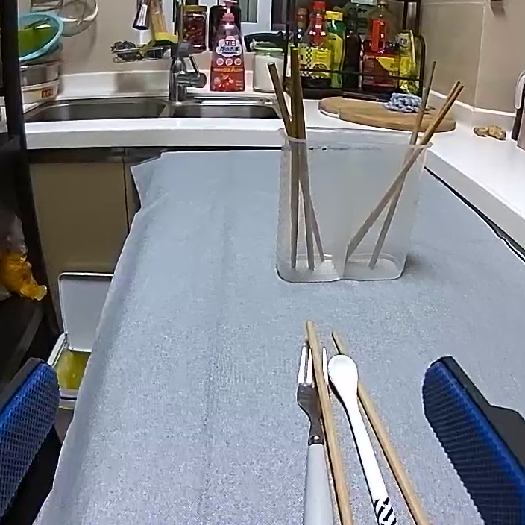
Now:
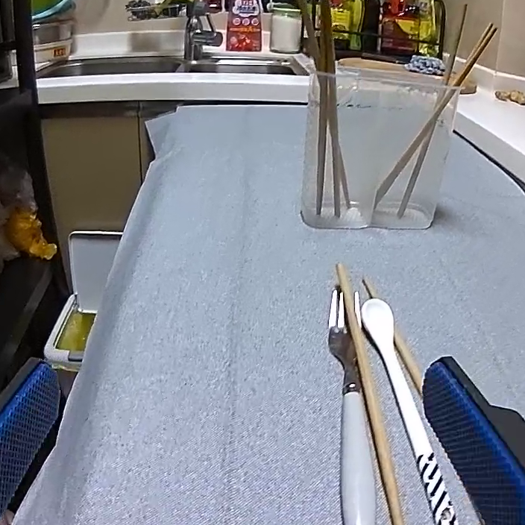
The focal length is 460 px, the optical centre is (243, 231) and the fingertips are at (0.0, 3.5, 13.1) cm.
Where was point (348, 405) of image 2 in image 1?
[312, 455]
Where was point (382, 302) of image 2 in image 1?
[347, 358]
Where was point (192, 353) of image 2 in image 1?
[173, 408]
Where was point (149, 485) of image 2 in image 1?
out of view
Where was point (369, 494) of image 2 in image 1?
out of view
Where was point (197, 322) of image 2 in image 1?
[178, 379]
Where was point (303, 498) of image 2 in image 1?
out of view
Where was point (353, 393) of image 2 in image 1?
[317, 444]
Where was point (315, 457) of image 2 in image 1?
[281, 502]
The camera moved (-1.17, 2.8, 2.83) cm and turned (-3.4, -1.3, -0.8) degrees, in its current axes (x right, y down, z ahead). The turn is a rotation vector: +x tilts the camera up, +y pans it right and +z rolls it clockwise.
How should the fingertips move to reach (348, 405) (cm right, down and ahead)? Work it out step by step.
Match in image 1: (312, 455)
Lens distortion: significant, but it mostly cancels in the depth
With the camera's turn undone = (312, 455) rotated by (3.4, 1.3, 0.8) degrees = (318, 424)
Shift in x = 318 − 348 = -30 px
Pixels from centre = 318 − 243 = 75 px
Depth = (focal length × move right − pixels from centre × move ahead) ÷ shift = (460 × (-1.17) − 75 × 2.83) ÷ (-30) = (-538.2 − 212.25) ÷ (-30) = -750.45 ÷ (-30) = 25.0 cm
Right of the camera ≈ 6.2 cm
Down from the camera ≈ 10.2 cm
Offset = (right, down, depth) − fingertips = (6.2, 10.2, 25.0) − (0.0, 3.5, 13.1) = (6.2, 6.7, 11.9) cm
Between the fingers? no
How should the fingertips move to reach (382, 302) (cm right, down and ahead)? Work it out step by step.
Match in image 1: (347, 358)
Lens distortion: too large to triangulate
Estimated depth ≈ 32.3 cm
Right of the camera ≈ 10.2 cm
Down from the camera ≈ 5.2 cm
Offset = (right, down, depth) − fingertips = (10.2, 5.2, 32.3) − (0.0, 3.5, 13.1) = (10.2, 1.7, 19.2) cm
Between the fingers? no
